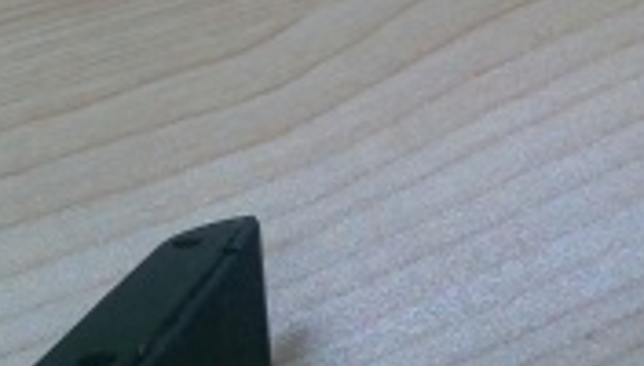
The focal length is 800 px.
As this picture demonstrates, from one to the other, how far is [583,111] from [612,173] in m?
0.012

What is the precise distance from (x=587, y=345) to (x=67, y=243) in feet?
0.251

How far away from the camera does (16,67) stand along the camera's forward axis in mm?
143

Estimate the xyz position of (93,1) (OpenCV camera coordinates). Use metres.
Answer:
(-0.039, -0.031, 0.149)

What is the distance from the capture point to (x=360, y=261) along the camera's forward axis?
0.378ft

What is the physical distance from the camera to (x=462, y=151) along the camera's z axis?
122mm

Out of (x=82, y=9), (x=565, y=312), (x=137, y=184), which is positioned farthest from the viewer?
(x=82, y=9)

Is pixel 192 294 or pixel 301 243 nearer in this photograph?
pixel 192 294

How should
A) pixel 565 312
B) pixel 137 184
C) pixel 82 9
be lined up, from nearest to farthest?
pixel 565 312 → pixel 137 184 → pixel 82 9

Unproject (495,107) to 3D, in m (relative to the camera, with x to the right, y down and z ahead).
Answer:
(0.028, -0.012, 0.126)

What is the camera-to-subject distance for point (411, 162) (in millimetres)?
122

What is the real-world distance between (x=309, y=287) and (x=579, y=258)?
0.128 feet

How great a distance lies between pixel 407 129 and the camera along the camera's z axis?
12.6cm

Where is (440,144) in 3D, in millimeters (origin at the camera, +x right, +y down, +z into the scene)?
(19, -6, 123)

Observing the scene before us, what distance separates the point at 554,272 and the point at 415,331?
0.022 m

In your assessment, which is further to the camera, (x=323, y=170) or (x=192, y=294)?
(x=323, y=170)

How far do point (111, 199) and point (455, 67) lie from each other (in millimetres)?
57

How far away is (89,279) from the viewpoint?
12.0cm

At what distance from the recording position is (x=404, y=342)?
0.108 m

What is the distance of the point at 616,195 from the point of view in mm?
115

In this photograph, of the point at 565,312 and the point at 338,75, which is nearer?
the point at 565,312

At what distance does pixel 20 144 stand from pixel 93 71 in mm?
17

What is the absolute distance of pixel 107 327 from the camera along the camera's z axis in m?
0.072
